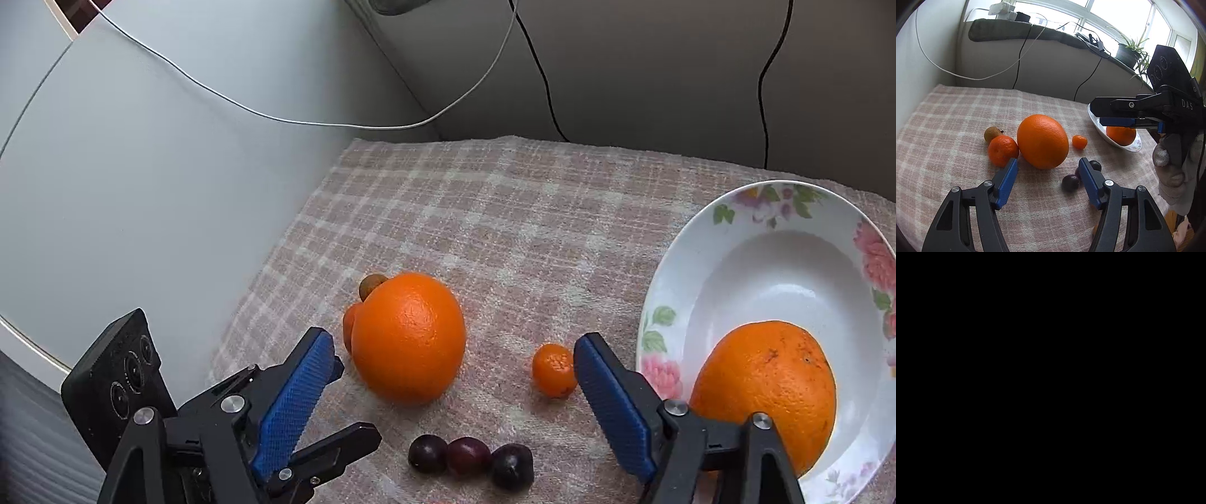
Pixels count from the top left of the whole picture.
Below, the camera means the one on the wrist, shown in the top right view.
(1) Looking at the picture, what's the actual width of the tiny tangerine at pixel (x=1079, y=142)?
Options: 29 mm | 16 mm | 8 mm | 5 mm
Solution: 29 mm
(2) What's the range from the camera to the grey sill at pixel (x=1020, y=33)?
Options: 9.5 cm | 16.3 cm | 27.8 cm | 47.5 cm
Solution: 27.8 cm
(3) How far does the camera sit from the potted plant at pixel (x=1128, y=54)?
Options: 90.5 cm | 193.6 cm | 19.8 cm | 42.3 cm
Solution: 42.3 cm
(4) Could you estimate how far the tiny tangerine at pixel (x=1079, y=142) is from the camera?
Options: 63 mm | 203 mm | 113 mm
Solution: 203 mm
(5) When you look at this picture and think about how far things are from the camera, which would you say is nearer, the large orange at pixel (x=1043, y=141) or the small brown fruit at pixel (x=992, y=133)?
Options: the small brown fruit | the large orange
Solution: the large orange
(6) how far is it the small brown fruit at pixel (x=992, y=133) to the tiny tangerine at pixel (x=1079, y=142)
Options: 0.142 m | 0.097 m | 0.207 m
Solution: 0.142 m
